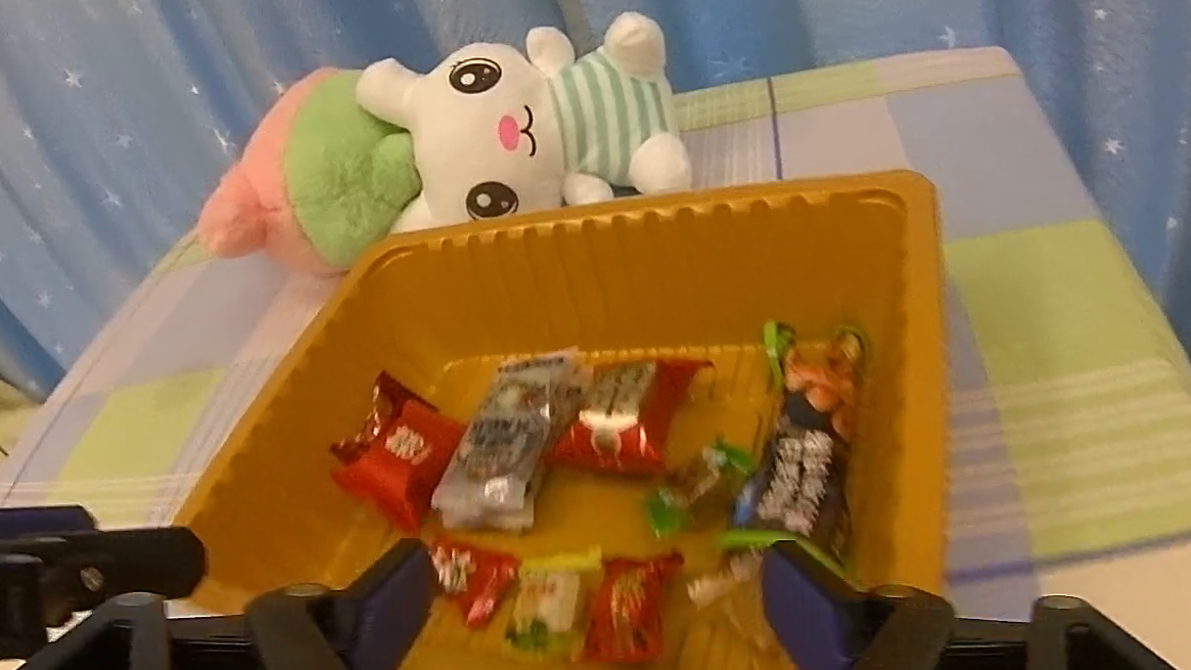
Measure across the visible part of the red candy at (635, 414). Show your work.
Real span ≈ 3.4 cm
Edge pixels: (586, 393), (668, 428)
Span in pixels = √((668 - 586)² + (428 - 393)²) = 89 px
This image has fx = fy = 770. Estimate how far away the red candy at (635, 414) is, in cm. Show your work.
Depth = focal length · real span / span in pixels = 770 · 3.4 / 89 = 29.4 cm
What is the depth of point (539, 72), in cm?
42.7
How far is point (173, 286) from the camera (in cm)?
64.7
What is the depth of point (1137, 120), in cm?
56.7
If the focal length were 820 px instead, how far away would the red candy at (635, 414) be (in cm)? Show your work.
Depth = focal length · real span / span in pixels = 820 · 3.4 / 89 = 31.3 cm
